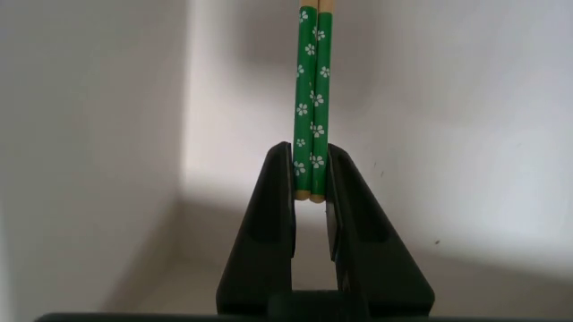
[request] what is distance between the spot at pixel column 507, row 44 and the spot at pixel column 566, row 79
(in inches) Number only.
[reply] 1.6
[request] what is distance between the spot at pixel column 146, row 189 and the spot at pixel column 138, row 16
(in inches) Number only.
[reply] 4.4
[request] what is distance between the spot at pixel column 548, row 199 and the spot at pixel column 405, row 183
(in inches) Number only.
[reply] 3.6
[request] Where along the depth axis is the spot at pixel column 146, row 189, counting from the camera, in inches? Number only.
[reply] 8.1
